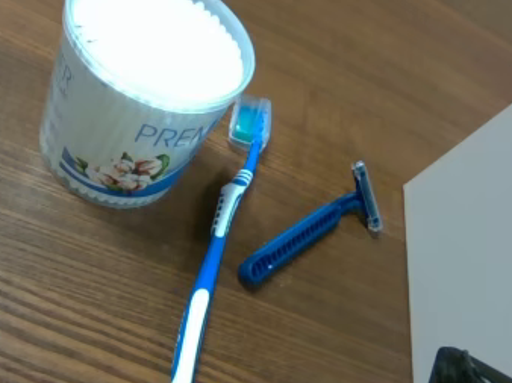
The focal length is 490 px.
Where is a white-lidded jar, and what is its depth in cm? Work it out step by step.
Position in the image: (129, 121)
Edge pixels: (53, 70), (229, 104)
Size in the image = sqrt((229 - 53)^2 + (104 - 70)^2) = 179 px
Actual size ≈ 7.1 cm
Distance = focal length * actual size / size in the image = 490 * 7.1 / 179 = 19.4 cm
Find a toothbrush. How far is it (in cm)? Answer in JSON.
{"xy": [250, 114], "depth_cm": 30.0}
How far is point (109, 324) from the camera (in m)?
0.208
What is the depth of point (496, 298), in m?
0.228
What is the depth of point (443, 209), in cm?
29.3
